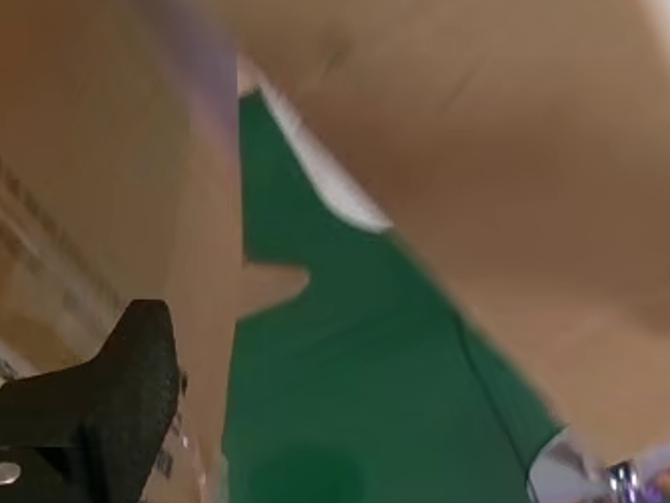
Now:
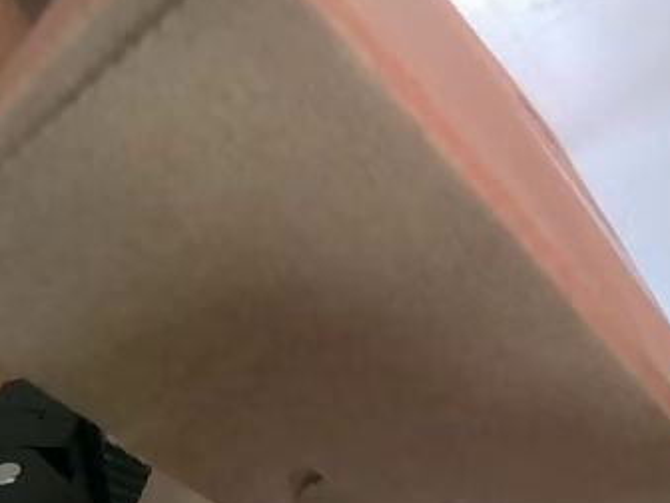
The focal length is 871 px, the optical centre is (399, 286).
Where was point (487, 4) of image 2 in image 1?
out of view
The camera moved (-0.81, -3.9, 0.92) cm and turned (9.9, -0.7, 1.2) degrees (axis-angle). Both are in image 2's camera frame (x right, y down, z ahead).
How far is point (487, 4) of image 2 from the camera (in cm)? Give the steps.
Same point in image 1: out of view, so can't triangulate
Estimated depth ≈ 29.7 cm
